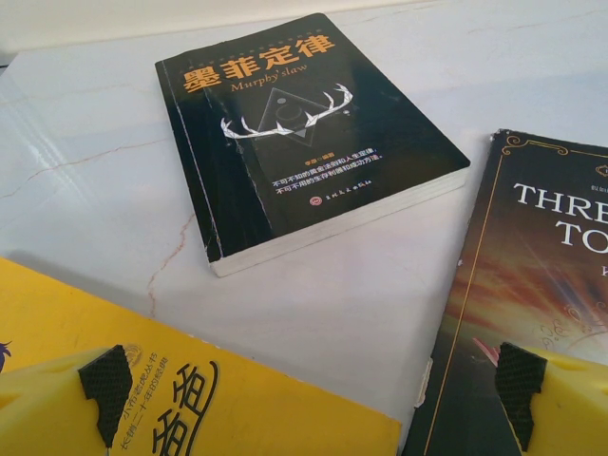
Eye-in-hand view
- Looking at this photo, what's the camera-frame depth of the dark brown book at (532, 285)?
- about 6.2 inches
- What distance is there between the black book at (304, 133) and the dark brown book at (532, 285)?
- about 5.7 inches
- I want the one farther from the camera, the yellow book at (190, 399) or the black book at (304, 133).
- the black book
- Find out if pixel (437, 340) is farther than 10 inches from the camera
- no
